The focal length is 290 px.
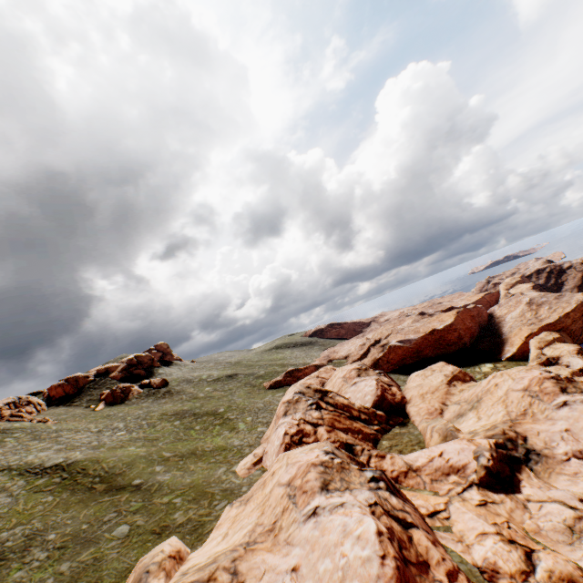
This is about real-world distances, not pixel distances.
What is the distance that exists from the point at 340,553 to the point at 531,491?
17959 millimetres

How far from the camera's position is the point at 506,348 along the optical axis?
59.5 meters

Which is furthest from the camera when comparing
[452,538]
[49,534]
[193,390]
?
[193,390]

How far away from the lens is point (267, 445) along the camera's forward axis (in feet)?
115

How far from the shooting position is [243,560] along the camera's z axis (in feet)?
57.0

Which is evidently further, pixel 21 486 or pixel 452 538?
pixel 21 486

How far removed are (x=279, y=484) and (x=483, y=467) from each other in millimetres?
17401

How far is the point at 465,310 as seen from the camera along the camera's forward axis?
233ft

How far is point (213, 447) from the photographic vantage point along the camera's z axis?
3731cm

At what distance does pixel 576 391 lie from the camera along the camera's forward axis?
2933 cm

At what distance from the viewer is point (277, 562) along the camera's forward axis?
16375mm

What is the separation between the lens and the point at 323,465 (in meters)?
21.1

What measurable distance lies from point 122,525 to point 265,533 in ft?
46.6

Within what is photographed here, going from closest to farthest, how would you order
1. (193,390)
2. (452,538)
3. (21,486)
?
1. (452,538)
2. (21,486)
3. (193,390)

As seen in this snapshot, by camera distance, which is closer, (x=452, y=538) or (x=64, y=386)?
(x=452, y=538)

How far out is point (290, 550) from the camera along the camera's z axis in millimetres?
16562

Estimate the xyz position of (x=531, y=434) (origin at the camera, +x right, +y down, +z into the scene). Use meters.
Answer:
(22.95, 13.72, 27.88)

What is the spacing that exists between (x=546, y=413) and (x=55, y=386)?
86471mm

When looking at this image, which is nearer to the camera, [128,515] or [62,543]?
[62,543]

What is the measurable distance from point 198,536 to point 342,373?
110 feet

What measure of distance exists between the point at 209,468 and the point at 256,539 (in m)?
16.2

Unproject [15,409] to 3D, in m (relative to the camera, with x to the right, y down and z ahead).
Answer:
(-46.35, 19.84, 49.03)

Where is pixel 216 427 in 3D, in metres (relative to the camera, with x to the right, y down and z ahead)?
(-11.38, 20.63, 44.16)
